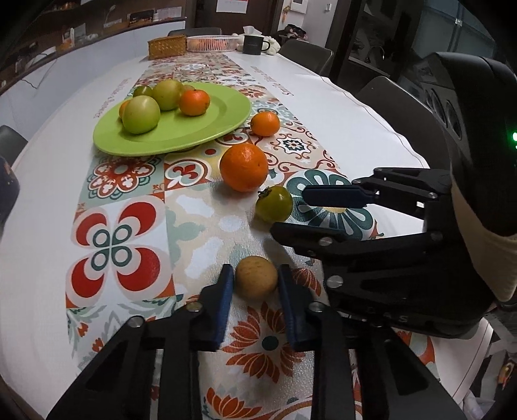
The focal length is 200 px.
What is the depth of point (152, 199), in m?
0.153
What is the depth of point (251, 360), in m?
0.098
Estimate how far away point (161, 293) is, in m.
0.113
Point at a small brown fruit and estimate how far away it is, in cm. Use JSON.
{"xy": [256, 279], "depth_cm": 10.9}
